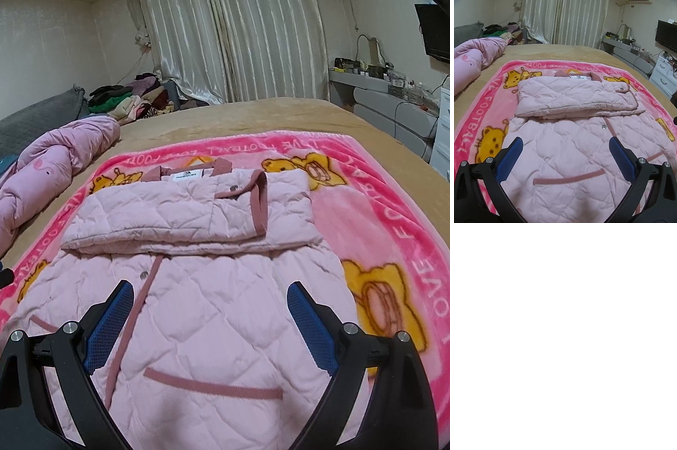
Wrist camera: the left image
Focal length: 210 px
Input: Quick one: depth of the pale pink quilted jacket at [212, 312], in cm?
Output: Approximately 23.1 cm
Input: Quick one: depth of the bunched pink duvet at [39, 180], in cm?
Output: Approximately 60.8 cm
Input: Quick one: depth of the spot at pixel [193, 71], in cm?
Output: Approximately 206.5 cm
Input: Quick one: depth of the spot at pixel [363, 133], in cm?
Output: Approximately 67.5 cm
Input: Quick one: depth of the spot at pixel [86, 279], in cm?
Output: Approximately 28.7 cm
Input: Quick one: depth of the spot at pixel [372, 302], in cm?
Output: Approximately 21.9 cm
